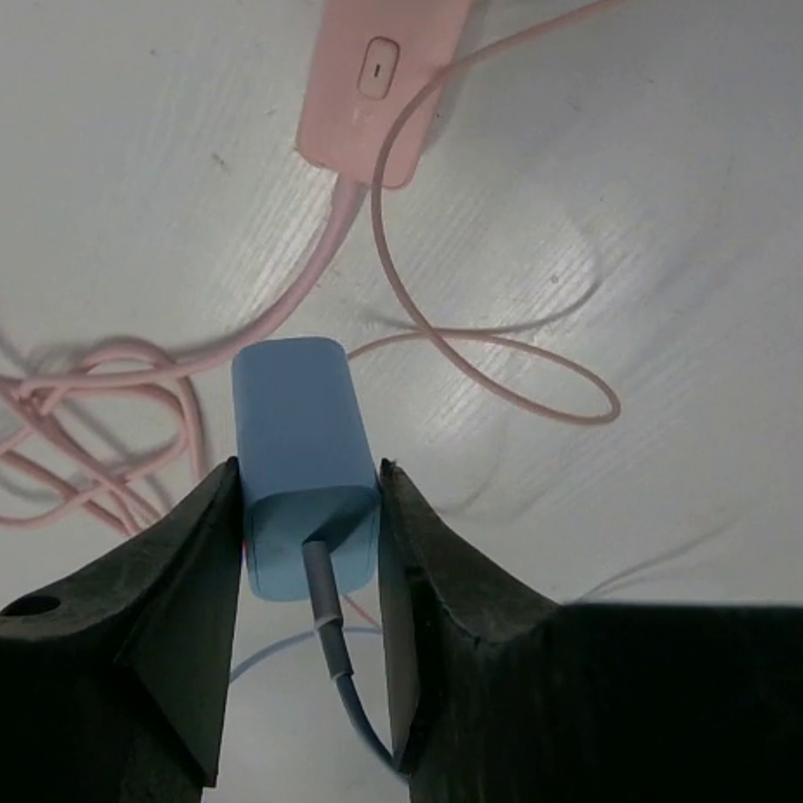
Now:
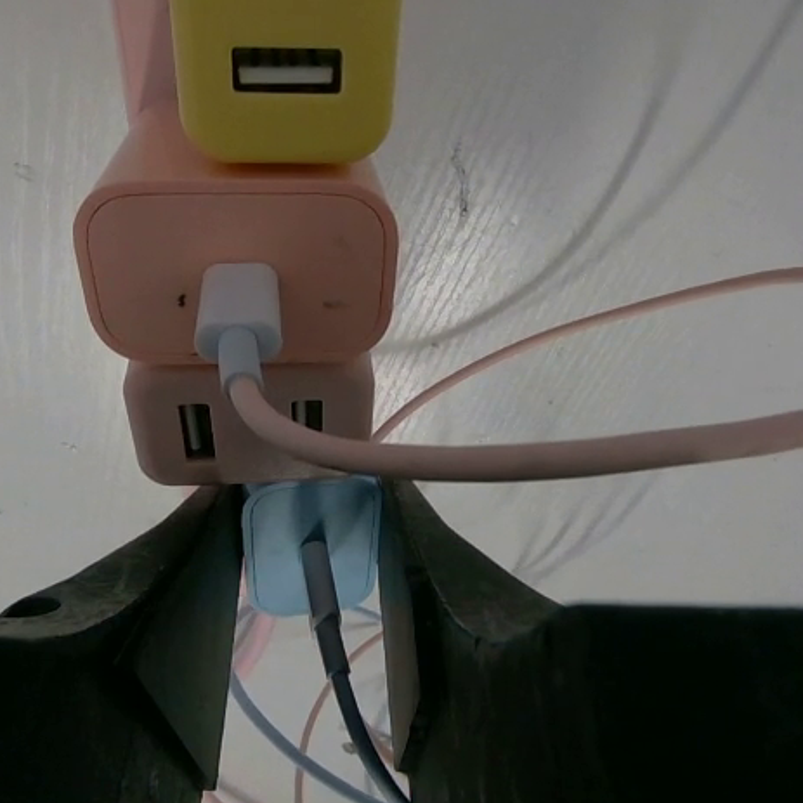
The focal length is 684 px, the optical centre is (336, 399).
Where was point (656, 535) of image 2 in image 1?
[697, 290]
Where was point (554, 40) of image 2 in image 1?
out of view
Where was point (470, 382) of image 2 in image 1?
[590, 26]
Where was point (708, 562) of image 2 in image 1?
[735, 349]
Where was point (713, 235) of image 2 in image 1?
out of view
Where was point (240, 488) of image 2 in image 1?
moved
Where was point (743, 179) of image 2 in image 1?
out of view
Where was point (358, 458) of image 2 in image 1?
moved
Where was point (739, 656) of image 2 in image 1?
on the gripper
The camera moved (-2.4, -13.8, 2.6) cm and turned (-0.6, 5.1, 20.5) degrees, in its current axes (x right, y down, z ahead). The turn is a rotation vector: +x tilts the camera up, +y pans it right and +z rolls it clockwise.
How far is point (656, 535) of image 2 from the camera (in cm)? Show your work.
In image 1: (697, 290)
Lens distortion: small
Without the rotation = (697, 290) rotated by (0.6, -5.1, -20.5) degrees = (565, 182)
Parallax in y = 182 − 535 = -353 px
Pixels from centre = 182 − 399 = -217 px
Depth = (focal length × move down − pixels from centre × move ahead) ÷ parallax = (684 × (-13.8) − (-217) × 2.6) ÷ (-353) = (-9439.2 − (-564.2)) ÷ (-353) = -8875 ÷ (-353) = 25.1 cm
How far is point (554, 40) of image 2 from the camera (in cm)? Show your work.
In image 1: out of view, so can't triangulate
Depth ≈ 14.2 cm
